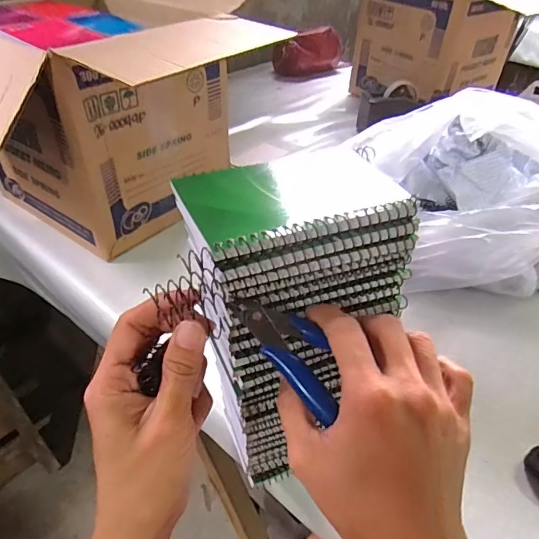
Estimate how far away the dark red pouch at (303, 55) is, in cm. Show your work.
Opposite edges: (272, 64), (341, 44)
Real span ≈ 22.1 cm
Span in pixels = sqrt((341 - 272)^2 + (64 - 44)^2) = 72 px
Focal length ≈ 440 px
Depth = focal length * real span / span in pixels = 440 * 22.1 / 72 = 135.1 cm
